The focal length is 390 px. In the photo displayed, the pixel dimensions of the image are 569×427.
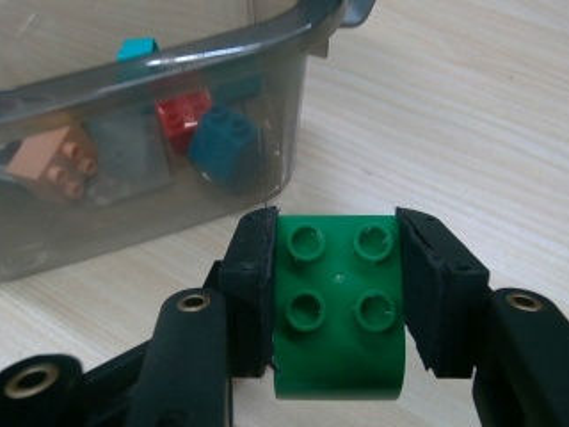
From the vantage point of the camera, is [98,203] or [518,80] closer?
[98,203]

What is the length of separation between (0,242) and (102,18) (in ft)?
0.696

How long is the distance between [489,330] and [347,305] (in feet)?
0.103

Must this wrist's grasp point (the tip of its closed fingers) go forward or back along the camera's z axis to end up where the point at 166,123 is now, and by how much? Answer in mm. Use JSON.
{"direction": "forward", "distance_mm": 22}

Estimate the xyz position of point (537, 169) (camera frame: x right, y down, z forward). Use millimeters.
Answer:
(157, -27, 230)

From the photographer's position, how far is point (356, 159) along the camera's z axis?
0.786 feet

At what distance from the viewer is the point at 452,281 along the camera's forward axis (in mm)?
69

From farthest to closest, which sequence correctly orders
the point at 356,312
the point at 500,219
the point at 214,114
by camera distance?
the point at 500,219
the point at 214,114
the point at 356,312

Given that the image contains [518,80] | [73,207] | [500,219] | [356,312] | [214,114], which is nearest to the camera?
[356,312]

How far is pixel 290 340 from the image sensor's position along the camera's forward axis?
0.088 m

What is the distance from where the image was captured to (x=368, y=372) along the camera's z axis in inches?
3.36

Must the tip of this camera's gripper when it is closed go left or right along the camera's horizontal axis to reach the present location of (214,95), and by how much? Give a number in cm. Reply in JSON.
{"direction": "left", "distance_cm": 3.7}

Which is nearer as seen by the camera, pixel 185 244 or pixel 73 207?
pixel 73 207

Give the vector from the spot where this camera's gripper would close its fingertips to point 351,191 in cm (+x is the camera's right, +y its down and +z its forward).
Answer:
(2.6, -2.0, 11.9)

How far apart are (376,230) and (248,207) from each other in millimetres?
141

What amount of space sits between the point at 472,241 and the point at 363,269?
0.491 ft

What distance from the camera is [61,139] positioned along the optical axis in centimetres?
12.3

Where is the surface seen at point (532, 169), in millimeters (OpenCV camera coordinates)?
(153, -27, 230)

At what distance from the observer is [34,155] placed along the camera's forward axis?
0.413 ft

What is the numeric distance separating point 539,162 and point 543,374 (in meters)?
0.226

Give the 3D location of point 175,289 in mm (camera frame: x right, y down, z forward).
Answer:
(-59, 41, 212)

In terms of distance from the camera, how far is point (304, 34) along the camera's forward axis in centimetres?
10.7

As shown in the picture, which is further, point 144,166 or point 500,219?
point 500,219

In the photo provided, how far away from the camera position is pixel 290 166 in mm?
209

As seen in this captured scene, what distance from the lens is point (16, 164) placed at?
0.416ft

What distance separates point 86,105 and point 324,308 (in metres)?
0.079

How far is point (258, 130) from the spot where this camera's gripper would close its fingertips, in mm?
67
